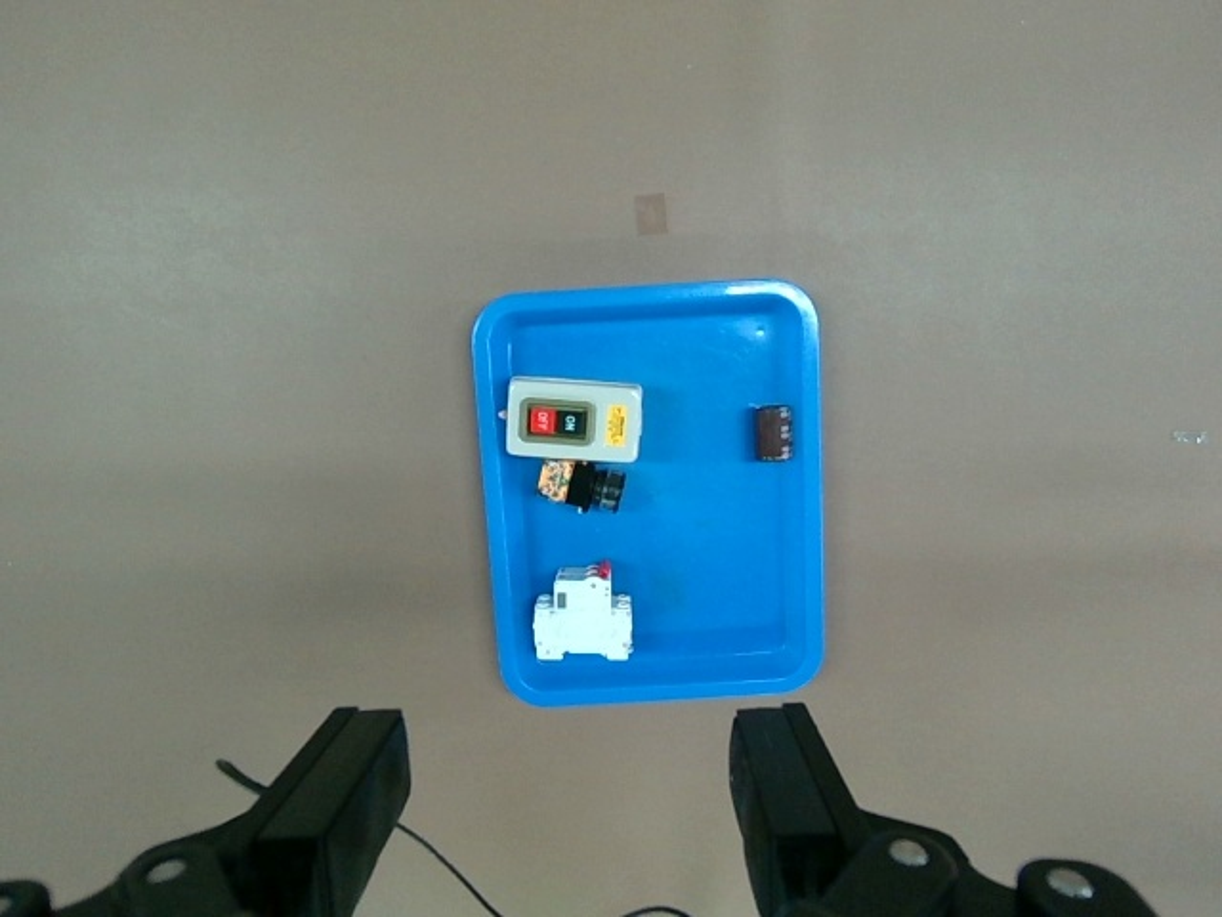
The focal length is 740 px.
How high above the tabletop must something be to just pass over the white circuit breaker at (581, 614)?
1.6 inches

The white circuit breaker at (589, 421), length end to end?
3.9 inches

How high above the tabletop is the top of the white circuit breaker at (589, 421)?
2.2 inches

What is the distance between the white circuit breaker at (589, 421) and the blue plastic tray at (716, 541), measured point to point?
6.2 inches

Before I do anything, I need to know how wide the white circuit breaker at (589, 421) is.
2.3 inches

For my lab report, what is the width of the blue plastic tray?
10.3 inches

